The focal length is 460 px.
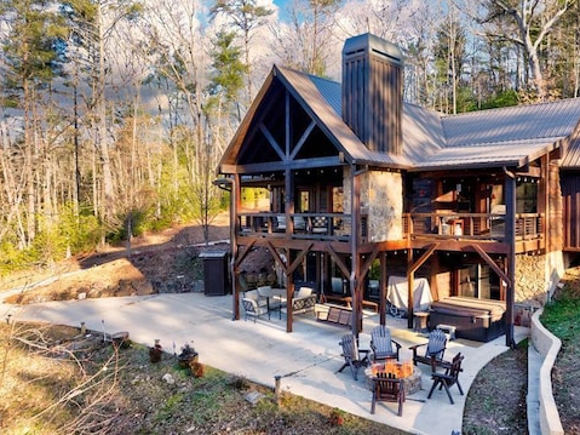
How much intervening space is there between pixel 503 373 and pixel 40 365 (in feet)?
36.3

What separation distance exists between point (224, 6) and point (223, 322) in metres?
22.2

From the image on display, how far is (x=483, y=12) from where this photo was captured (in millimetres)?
27906

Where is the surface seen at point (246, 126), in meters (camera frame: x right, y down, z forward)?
(-1.26, -2.67, 13.51)

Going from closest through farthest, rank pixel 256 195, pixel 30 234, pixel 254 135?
pixel 254 135
pixel 30 234
pixel 256 195

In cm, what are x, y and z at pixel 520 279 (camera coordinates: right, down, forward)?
(662, 178, 1268)

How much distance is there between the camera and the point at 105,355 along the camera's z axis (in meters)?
11.8

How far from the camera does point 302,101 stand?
471 inches

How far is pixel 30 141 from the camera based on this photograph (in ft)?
86.8

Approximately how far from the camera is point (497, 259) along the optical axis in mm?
12840

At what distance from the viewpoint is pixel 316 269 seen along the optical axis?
16083 millimetres

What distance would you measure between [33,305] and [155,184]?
52.5 feet

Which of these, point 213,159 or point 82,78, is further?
point 213,159

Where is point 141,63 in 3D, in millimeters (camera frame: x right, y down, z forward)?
(-8732, -9078, 27644)

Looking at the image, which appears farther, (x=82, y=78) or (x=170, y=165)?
(x=170, y=165)

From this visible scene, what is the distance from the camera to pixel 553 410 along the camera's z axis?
5864 millimetres

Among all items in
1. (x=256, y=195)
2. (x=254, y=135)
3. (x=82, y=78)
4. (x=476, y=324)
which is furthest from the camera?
(x=256, y=195)

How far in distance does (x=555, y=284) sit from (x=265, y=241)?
8550 mm

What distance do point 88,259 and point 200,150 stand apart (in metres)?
7.91

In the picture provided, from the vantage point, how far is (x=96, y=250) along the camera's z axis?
84.4 ft

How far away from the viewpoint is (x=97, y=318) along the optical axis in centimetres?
1497

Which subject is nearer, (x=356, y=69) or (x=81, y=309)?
(x=356, y=69)

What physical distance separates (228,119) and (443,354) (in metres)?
29.2
